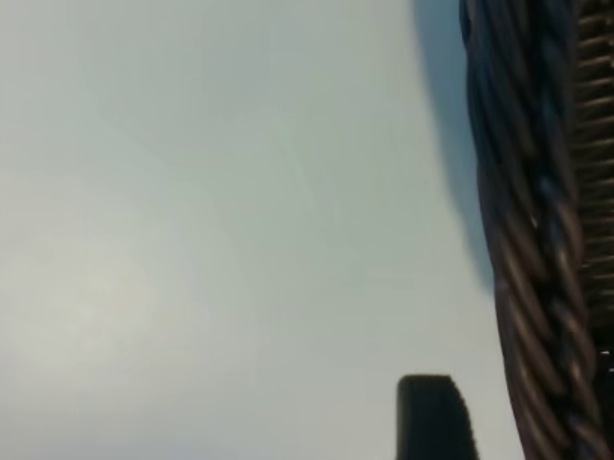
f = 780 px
(1) Find the distance between the spot at (334,194) and the camera. (Unit: mm)
Solution: 232mm
(2) Find the distance between the spot at (438,274) and the camera. (Unit: mm)
Solution: 248mm
(3) Find the distance between the spot at (18,403) and the camera. (Unit: mm)
Solution: 243mm
(4) Find the distance between the spot at (69,442) and the camera. (Unit: mm)
Solution: 251mm
(5) Find the distance between the spot at (85,351) and the camera. (Unit: mm)
Solution: 239mm
(6) Find the distance between the spot at (422,83) and the camera. (Unit: mm)
Solution: 224mm
(7) Under 560mm from the camera, the spot at (404,244)?
Solution: yes
(8) How far from the spot at (69,442) is the spot at (404,244)? (Unit: mm)
Solution: 123mm
